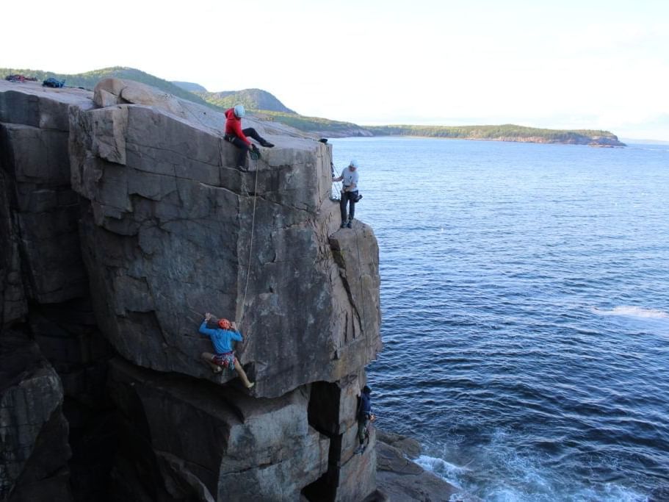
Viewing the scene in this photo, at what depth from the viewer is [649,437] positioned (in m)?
26.6

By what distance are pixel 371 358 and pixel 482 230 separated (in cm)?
4840

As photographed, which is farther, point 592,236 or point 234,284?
point 592,236

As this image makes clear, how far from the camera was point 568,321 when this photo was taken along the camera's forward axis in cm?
3853

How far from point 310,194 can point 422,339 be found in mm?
21408

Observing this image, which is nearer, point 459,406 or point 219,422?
point 219,422

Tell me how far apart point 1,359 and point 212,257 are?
681cm

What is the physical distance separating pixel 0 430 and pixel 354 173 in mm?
12702

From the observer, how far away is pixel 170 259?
51.9ft

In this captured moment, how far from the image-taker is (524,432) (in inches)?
1060

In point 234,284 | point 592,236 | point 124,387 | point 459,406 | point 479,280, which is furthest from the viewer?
point 592,236

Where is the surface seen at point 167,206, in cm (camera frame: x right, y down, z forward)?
(-446, -117, 1558)

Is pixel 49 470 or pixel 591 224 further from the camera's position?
pixel 591 224

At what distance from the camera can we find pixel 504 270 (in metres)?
49.5

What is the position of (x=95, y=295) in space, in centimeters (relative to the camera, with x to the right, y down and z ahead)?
(-750, 141, 1838)

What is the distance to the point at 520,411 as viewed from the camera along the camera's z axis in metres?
28.5

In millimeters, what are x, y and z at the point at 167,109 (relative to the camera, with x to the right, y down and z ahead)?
(-4810, -4051, 16797)

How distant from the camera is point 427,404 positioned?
28906 millimetres

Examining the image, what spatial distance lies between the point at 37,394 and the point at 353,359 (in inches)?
352

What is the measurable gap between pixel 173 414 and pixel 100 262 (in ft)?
16.1

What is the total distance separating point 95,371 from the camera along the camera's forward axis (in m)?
19.4

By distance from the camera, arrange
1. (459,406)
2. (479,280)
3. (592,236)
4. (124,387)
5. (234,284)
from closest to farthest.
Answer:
(234,284), (124,387), (459,406), (479,280), (592,236)

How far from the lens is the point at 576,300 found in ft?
138
